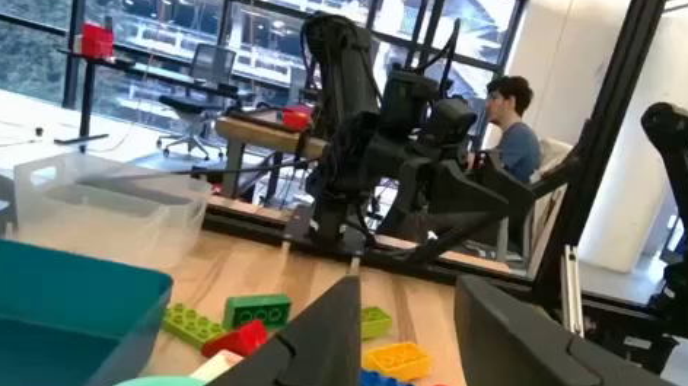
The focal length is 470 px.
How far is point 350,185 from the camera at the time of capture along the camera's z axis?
681mm

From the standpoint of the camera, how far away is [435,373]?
470 millimetres

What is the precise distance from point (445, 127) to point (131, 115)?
441.6 cm

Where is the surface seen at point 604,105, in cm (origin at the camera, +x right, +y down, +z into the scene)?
(37.2, -12.5, 65.5)

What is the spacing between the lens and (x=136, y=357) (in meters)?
0.350

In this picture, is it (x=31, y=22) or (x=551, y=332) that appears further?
(x=31, y=22)

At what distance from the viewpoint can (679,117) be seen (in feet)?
2.361

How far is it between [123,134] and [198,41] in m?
1.088

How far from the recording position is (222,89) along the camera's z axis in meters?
4.162

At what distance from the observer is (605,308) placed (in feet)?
2.369

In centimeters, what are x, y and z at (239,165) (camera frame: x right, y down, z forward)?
(-45.1, -11.8, 209.7)

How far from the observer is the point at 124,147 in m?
4.198

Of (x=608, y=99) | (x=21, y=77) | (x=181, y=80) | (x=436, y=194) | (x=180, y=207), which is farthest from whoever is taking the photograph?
(x=21, y=77)

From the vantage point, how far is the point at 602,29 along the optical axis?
3.718m

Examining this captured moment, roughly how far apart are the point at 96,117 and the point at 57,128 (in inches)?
13.16

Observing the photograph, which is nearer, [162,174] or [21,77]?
[162,174]

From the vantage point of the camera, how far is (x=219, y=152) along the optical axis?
14.095ft

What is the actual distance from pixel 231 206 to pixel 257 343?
1.536ft

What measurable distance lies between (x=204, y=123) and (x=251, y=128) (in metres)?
2.465

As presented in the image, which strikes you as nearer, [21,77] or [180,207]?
[180,207]

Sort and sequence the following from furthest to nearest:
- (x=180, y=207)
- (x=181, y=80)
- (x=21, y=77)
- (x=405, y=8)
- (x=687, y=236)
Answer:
(x=21, y=77)
(x=181, y=80)
(x=405, y=8)
(x=687, y=236)
(x=180, y=207)

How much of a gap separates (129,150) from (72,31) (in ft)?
4.549

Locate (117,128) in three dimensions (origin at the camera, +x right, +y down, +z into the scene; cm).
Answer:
(-205.9, -58.0, 444.1)
